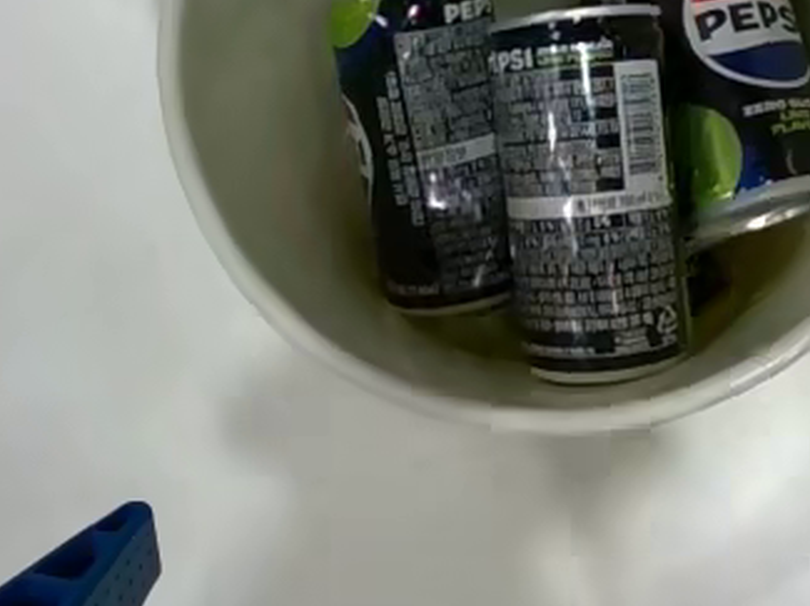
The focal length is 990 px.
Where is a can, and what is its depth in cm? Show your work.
Location: (591, 213)
Opposite edges: (572, 11), (606, 379)
Size in pixels = √((606 − 572)² + (379 − 11)²) = 370 px
True size ≈ 10.2 cm
Distance from the camera = focal length × true size / size in pixels = 990 × 10.2 / 370 = 27.3 cm
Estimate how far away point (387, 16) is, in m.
0.289
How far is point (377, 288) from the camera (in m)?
0.324
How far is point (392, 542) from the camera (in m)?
0.458
